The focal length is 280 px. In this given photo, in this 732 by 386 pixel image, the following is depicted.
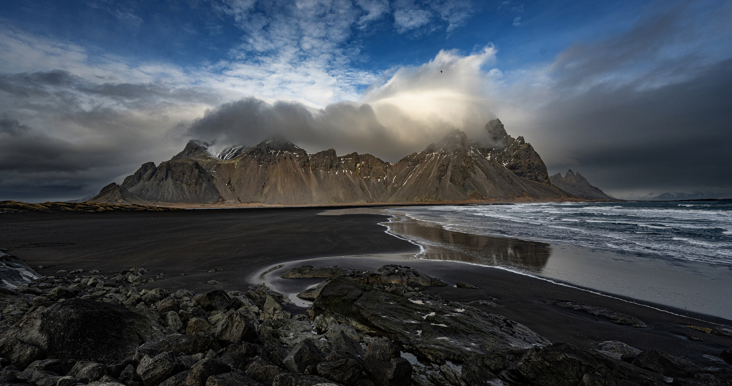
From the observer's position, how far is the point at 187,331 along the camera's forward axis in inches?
217

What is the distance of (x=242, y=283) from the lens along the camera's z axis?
416 inches

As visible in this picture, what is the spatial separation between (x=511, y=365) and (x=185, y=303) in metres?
6.86

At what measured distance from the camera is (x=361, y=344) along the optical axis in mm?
5664

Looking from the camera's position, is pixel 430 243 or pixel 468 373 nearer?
pixel 468 373

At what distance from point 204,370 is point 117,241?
24.0m

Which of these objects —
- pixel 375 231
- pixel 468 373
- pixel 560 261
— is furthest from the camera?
pixel 375 231

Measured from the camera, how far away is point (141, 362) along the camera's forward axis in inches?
143

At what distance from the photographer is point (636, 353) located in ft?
17.3

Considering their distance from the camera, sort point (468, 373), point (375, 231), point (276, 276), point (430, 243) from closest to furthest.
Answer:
point (468, 373), point (276, 276), point (430, 243), point (375, 231)

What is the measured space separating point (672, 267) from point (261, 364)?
17.8 m

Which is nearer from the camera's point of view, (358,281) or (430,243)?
(358,281)

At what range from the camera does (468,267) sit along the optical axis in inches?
504

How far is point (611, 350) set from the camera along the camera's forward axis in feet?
18.1

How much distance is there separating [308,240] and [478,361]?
18.5 metres

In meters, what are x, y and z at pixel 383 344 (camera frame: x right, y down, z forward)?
(0.26, 2.31, 4.32)

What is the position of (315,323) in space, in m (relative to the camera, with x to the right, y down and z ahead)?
(-1.17, 3.01, 6.53)

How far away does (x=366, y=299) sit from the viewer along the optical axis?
275 inches

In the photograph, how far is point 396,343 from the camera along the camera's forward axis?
5.56 metres

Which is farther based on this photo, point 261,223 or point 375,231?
point 261,223

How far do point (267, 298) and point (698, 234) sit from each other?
32.9 metres

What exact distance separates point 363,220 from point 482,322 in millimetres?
37079

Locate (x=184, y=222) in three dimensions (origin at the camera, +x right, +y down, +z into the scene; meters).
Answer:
(-27.43, 4.40, 42.84)
